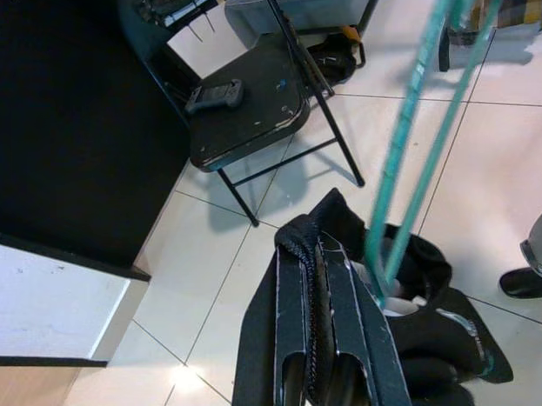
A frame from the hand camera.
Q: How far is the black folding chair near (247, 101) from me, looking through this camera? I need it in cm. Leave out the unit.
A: 97.4
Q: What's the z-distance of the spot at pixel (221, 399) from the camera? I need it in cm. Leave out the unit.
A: 99.8
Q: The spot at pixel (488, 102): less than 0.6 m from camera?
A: Nope
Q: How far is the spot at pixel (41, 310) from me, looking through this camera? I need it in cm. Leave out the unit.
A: 104.0
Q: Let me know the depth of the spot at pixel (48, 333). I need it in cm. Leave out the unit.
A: 107.3
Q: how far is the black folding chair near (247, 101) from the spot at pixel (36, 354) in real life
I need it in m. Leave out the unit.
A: 0.980
